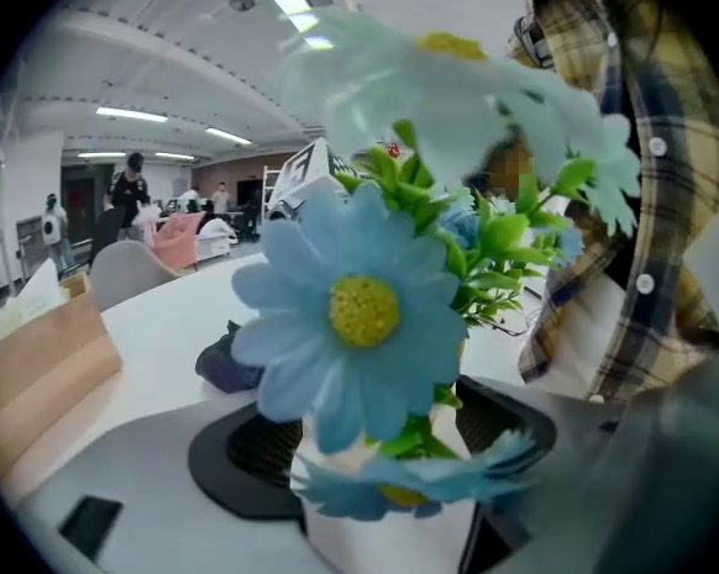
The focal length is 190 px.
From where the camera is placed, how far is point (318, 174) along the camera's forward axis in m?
0.146

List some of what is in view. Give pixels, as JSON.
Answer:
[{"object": "white flower pot", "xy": [386, 548]}]

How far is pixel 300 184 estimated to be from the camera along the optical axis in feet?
0.518

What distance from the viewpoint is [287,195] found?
0.169 m

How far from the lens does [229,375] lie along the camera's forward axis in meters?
0.119

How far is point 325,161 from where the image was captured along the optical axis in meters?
0.147

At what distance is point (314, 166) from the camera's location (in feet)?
0.507
